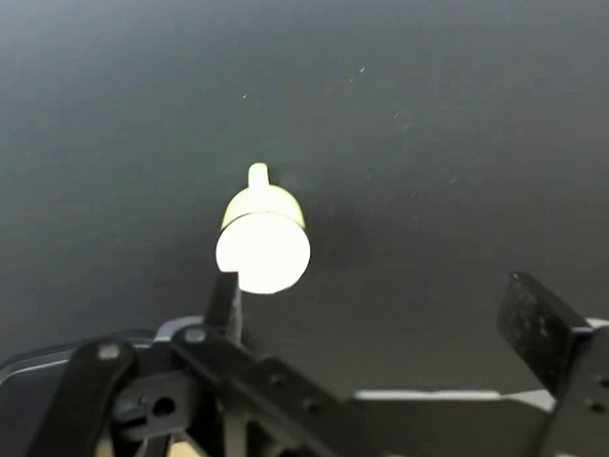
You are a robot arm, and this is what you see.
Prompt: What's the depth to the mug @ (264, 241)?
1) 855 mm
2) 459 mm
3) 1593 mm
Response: 2

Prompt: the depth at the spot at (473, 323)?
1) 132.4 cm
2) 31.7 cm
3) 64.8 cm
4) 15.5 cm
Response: 3

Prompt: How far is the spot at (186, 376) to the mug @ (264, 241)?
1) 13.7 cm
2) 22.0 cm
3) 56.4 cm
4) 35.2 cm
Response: 4

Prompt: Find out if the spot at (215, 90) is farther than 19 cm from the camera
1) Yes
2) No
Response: 1

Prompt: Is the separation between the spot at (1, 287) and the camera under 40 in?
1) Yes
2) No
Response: 1

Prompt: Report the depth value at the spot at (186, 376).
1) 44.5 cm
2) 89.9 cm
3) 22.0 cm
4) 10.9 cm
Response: 4

